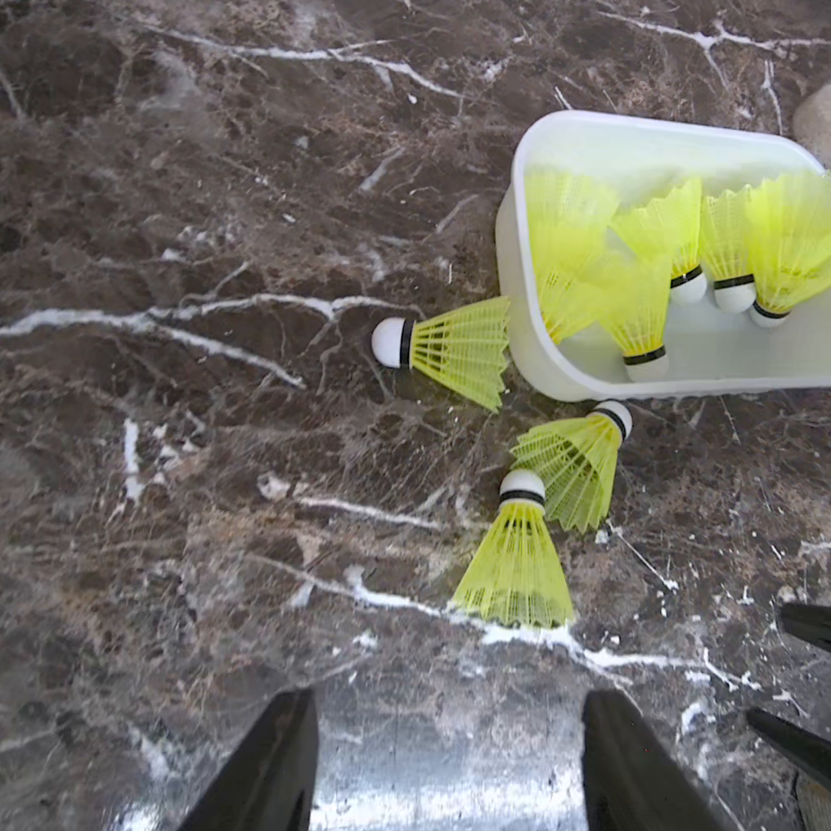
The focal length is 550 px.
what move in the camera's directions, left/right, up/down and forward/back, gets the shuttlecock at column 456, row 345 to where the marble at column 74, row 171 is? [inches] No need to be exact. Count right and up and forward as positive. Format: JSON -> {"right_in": -8, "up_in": 4, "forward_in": 0}
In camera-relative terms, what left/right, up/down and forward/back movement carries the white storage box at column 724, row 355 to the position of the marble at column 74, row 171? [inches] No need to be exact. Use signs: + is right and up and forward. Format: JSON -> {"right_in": -16, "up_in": 3, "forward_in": -4}
